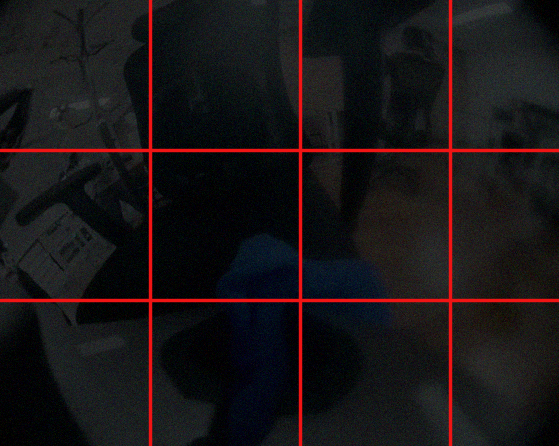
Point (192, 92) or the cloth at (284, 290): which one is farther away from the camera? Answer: point (192, 92)
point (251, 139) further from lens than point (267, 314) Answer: yes
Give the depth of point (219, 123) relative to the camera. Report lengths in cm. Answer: 29.3
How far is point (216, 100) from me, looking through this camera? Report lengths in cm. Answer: 26.9
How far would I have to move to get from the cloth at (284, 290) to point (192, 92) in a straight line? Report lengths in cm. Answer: 43.9
